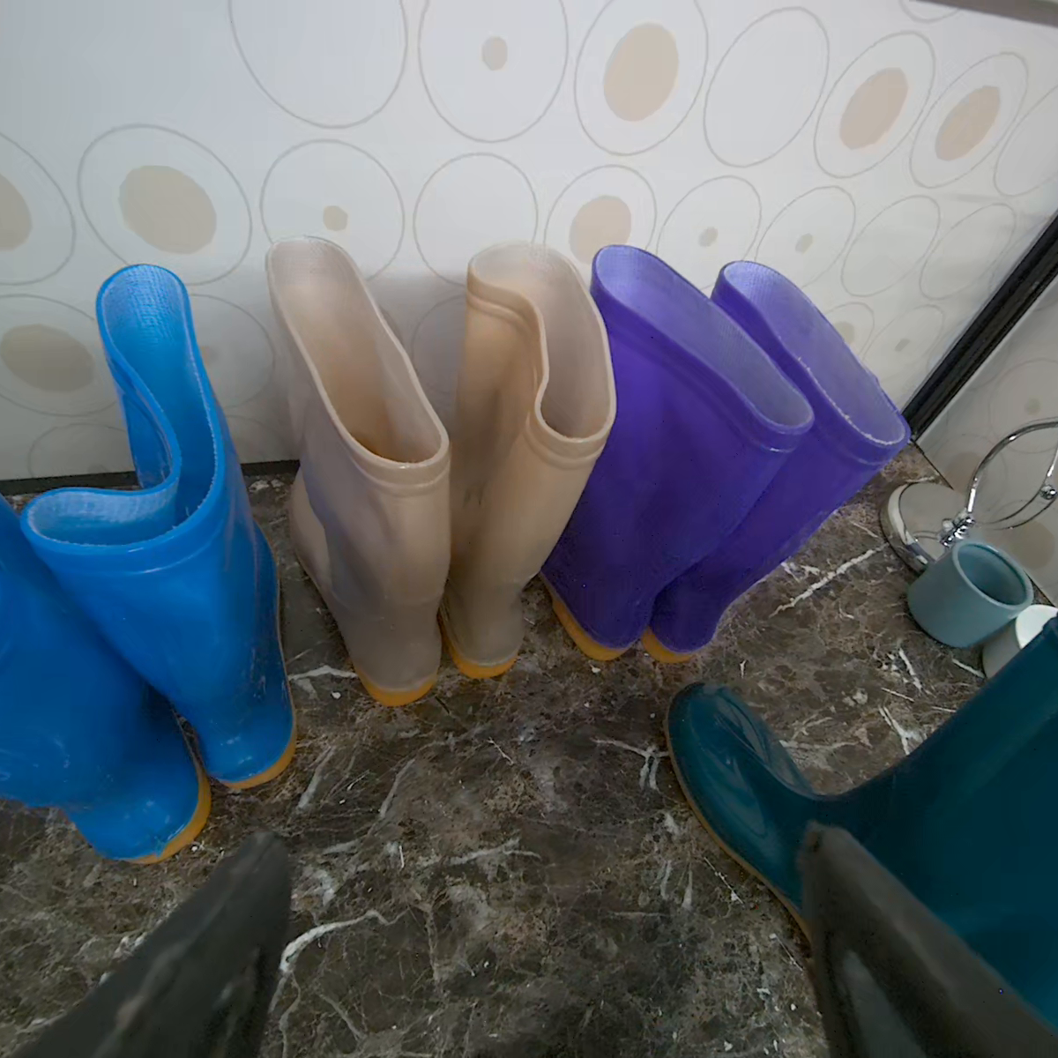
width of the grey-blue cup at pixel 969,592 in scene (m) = 0.103
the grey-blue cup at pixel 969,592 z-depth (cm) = 54.0
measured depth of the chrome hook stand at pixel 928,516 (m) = 0.674
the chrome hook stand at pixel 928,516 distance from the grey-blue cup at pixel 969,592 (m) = 0.159
